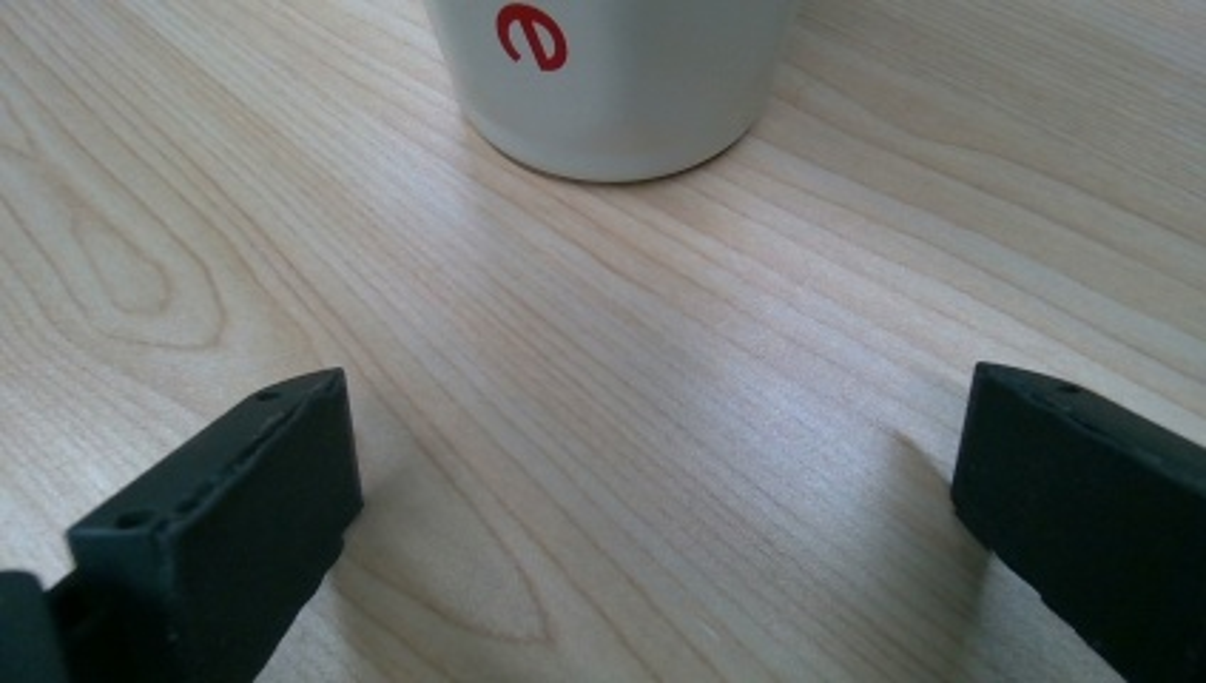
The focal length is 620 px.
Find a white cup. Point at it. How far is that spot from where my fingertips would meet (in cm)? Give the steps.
Where the fingertips would meet: pixel (650, 377), depth ≈ 11.2 cm
White cup: pixel (612, 89), depth ≈ 9.8 cm
Ahead = object depth - fingertip depth = 9.8 - 11.2 = -1.4 cm
Right of the fingertips ≈ -0.7 cm
Down from the fingertips ≈ -4.6 cm
Straight-line distance = √(ahead² + right² + down²) = √((-1.4)² + (-0.7)² + (-4.6)²) = 4.9 cm
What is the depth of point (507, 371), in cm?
10.2
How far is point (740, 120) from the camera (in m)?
0.117
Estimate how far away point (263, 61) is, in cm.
13.6
